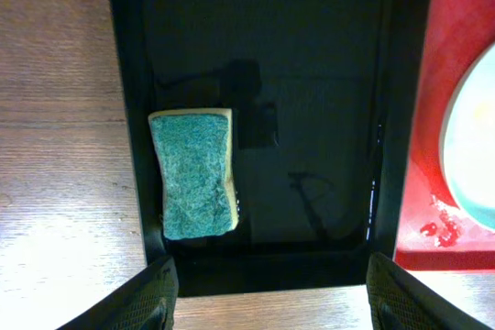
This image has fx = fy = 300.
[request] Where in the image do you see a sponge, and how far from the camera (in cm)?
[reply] (195, 173), 20 cm
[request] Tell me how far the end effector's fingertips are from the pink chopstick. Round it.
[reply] I can't find the pink chopstick in this picture.
